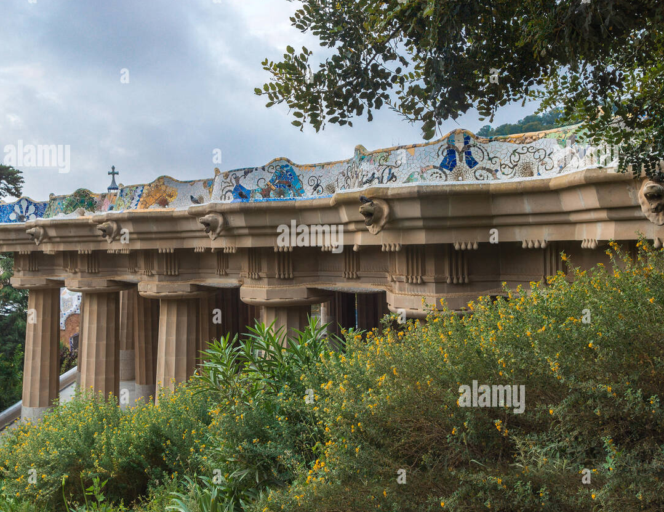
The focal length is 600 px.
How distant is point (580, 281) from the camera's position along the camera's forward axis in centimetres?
541

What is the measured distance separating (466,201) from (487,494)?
4444 millimetres

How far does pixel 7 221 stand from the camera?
18.1 meters

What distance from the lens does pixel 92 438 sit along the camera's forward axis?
824 centimetres

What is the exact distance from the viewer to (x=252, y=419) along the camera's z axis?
20.3 feet

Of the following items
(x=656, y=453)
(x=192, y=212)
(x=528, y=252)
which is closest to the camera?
(x=656, y=453)

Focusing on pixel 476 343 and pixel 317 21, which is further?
pixel 317 21

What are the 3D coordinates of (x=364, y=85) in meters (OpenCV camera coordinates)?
(0.35, -1.87, 6.61)

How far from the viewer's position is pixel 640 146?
5.20 meters

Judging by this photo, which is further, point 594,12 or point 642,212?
point 642,212

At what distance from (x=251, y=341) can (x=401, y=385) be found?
142 inches

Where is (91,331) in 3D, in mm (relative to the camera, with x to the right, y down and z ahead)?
(-6618, 2082, 16156)

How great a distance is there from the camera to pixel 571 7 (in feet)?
15.0

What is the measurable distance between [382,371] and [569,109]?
132 inches

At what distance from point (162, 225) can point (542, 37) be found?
30.9 feet

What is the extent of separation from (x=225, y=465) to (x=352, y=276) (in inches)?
201

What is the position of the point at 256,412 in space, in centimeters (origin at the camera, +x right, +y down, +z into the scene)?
(-79, 164, 622)

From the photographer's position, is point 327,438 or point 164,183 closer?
point 327,438

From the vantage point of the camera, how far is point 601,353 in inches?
165

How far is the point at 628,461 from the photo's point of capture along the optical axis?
3.82m

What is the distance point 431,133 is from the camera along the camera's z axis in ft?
21.4

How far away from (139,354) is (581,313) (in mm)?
18081

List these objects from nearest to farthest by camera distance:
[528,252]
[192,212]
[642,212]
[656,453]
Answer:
[656,453], [642,212], [528,252], [192,212]
